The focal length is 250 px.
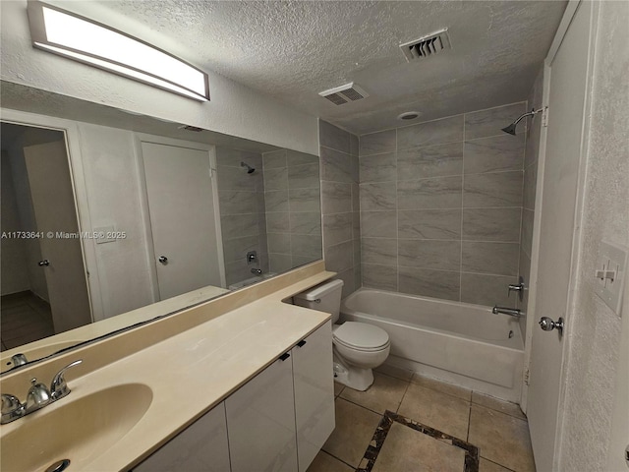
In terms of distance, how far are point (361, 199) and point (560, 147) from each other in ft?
6.04

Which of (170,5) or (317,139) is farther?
(317,139)

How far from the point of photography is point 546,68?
1333 millimetres

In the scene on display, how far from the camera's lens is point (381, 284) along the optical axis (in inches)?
112

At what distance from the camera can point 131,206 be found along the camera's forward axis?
1.13 meters

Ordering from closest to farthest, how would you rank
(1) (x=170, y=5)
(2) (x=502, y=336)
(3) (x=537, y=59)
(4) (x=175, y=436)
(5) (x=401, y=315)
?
(4) (x=175, y=436), (1) (x=170, y=5), (3) (x=537, y=59), (2) (x=502, y=336), (5) (x=401, y=315)

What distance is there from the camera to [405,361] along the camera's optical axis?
2.12m

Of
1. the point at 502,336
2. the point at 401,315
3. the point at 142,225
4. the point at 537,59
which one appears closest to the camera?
the point at 142,225

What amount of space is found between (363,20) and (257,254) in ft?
4.73

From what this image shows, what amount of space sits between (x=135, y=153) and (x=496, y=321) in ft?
9.45

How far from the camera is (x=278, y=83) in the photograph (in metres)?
1.58

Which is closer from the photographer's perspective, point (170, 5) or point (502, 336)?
point (170, 5)

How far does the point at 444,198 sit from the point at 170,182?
229 cm

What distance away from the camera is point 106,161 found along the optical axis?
1.05 m

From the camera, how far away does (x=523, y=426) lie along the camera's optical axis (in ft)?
5.11

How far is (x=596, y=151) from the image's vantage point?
2.23 ft

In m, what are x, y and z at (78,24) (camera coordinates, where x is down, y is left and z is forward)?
(-0.76, 0.85, 0.90)

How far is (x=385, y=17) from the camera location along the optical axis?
104 centimetres

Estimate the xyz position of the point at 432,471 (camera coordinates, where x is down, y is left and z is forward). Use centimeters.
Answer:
(124, -62, 131)

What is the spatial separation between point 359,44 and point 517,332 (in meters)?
2.30

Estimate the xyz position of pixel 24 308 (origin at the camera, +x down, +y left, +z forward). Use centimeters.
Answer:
(25, 100, 86)

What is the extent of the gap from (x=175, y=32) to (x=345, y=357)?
84.6 inches

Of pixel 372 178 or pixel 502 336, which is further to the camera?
pixel 372 178
